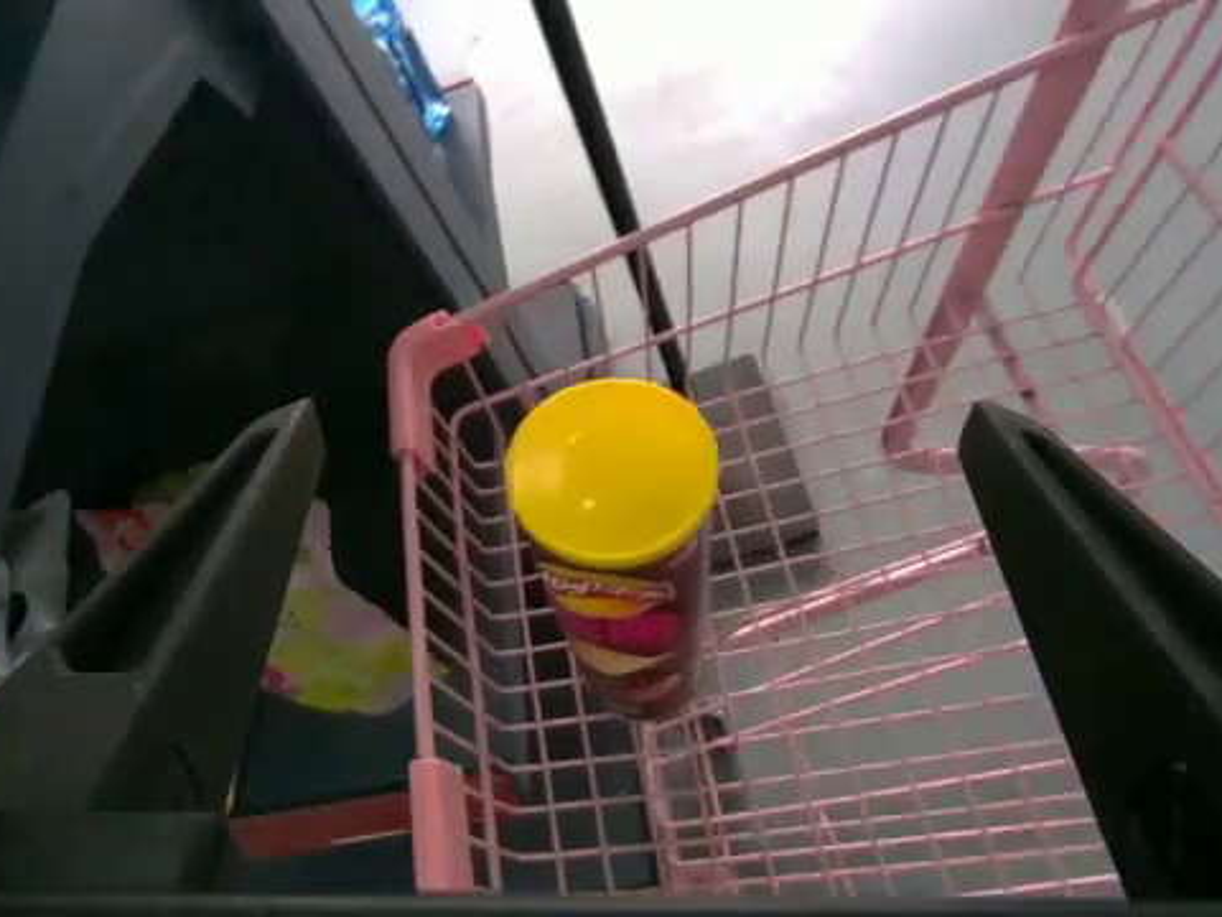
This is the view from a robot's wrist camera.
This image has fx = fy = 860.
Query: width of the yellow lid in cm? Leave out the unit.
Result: 7.1
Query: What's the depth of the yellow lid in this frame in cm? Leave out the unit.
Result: 29.4
